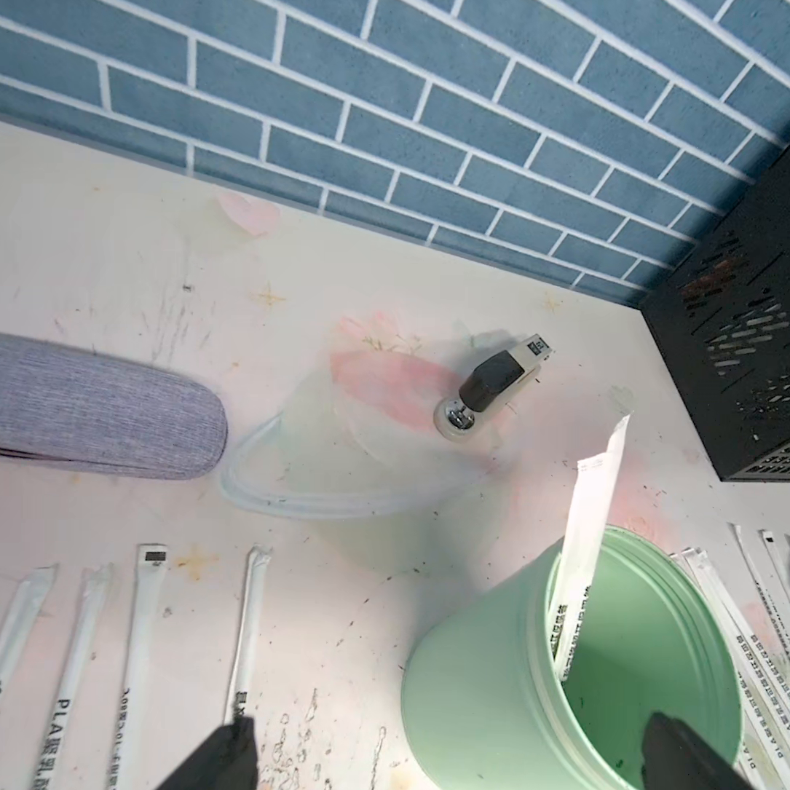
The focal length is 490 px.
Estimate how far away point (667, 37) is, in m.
0.43
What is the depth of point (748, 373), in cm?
54.1
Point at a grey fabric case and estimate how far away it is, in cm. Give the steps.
Pixel: (43, 407)
Edges: (35, 464), (54, 342)
Apparent size = √((54 - 35)² + (464 - 342)²) = 123 px
Actual size ≈ 6.5 cm
Distance = focal length · actual size / apparent size = 490 · 6.5 / 123 = 25.9 cm
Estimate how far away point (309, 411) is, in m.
0.37
